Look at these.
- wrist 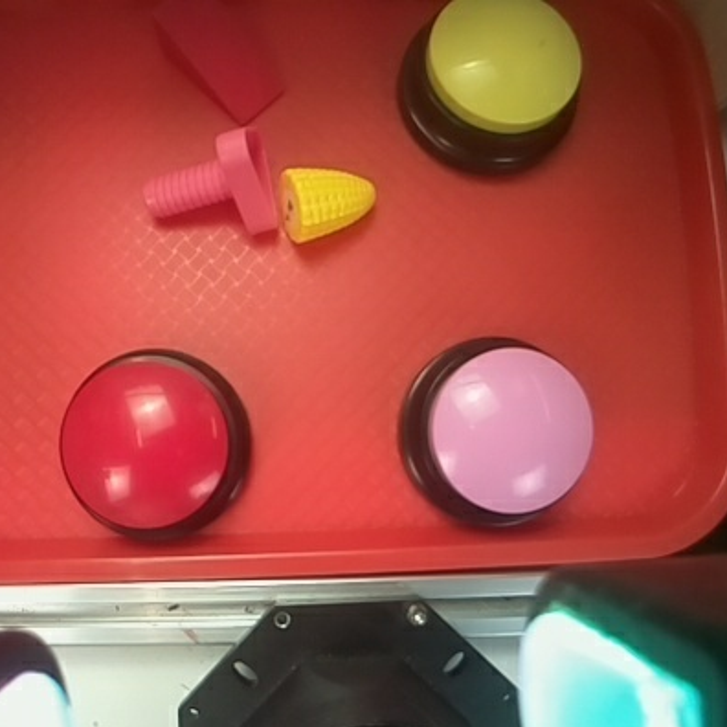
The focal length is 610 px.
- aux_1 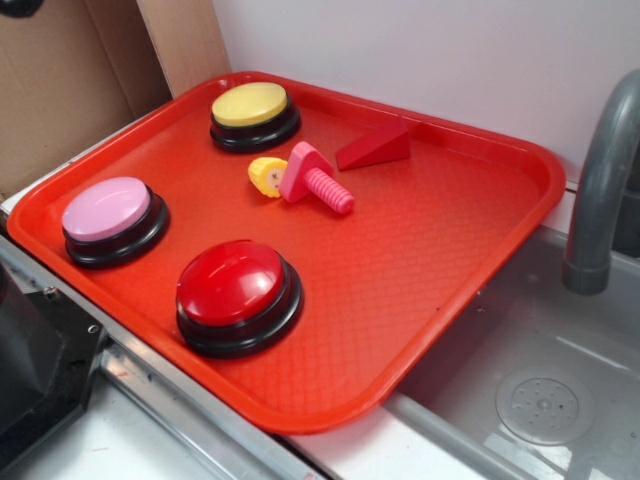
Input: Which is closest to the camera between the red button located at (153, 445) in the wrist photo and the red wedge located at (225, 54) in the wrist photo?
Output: red button
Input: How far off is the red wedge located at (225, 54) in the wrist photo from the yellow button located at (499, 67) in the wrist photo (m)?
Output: 0.133
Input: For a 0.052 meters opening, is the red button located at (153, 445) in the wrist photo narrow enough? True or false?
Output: false
